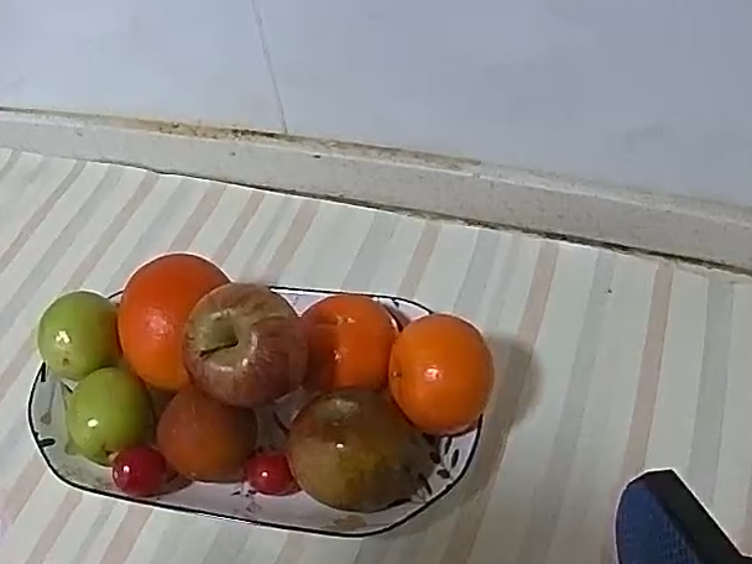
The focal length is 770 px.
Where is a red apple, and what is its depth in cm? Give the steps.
Location: (243, 337)
Opposite edges: (183, 346), (307, 346)
Size in pixels = 307 - 183 = 124 px
Actual size ≈ 6.2 cm
Distance = focal length × actual size / size in pixels = 770 × 6.2 / 124 = 38.5 cm
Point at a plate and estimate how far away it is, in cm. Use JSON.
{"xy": [297, 510], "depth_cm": 40.0}
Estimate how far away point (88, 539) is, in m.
0.420
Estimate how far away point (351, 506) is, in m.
0.375
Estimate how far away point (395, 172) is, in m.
0.538
